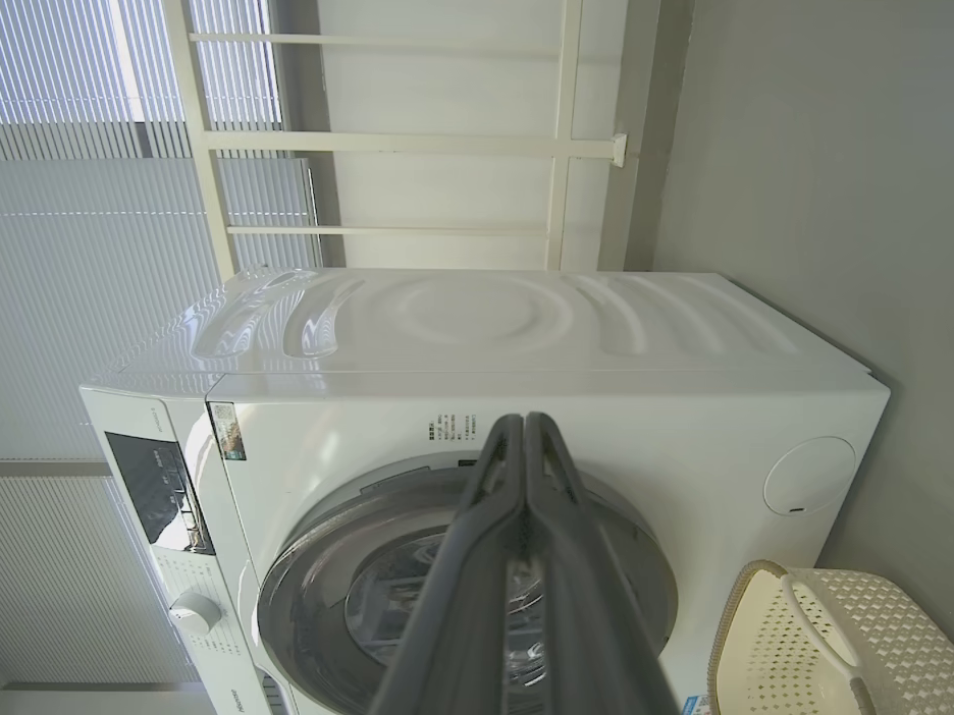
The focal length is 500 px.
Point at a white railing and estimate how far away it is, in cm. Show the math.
Position in the image: (212, 141)
Endpoints: (186, 130), (572, 119)
Apparent span = √((572 − 186)² + (130 − 119)²) = 386 px
True span ≈ 81.0 cm
Distance = focal length × true span ÷ apparent span = 500 × 81.0 ÷ 386 = 104.9 cm
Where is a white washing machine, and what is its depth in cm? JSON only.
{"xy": [294, 418], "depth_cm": 46.3}
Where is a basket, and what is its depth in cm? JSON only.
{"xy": [879, 652], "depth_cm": 38.7}
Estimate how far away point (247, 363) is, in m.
0.49
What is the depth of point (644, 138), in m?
1.10
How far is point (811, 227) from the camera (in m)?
0.67
